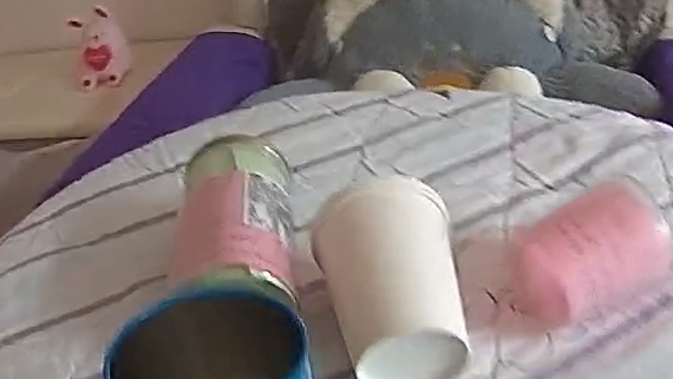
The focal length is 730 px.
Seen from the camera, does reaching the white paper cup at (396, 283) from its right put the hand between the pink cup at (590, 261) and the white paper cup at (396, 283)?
yes

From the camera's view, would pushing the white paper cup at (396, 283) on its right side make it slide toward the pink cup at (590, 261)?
no

